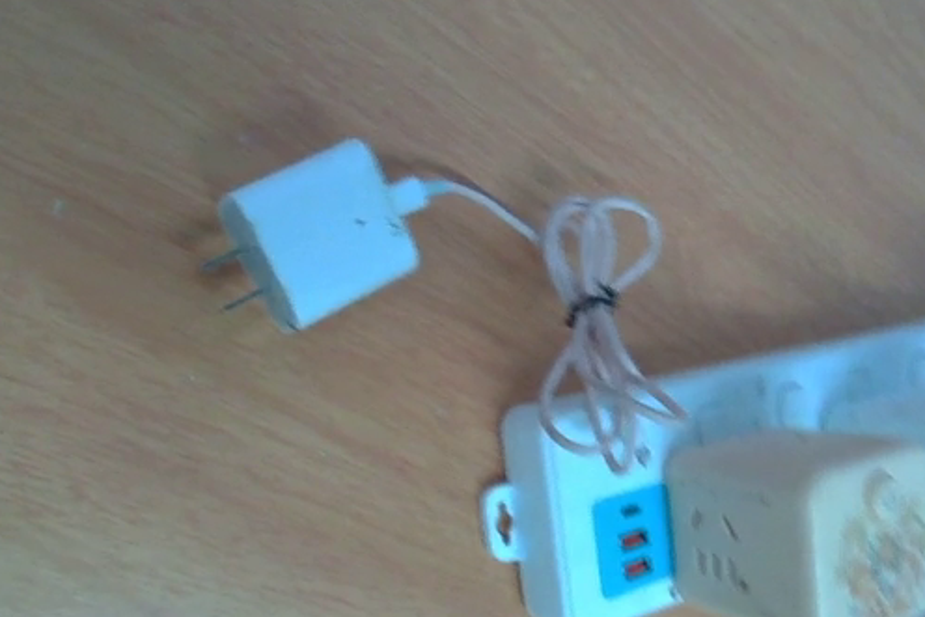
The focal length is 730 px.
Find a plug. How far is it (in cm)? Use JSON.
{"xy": [319, 233], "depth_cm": 20.2}
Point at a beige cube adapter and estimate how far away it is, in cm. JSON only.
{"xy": [804, 530], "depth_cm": 20.2}
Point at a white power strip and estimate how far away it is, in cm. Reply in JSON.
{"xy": [554, 521], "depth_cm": 23.7}
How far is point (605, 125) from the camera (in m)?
0.275
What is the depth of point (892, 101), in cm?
34.6
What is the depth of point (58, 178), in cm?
19.8
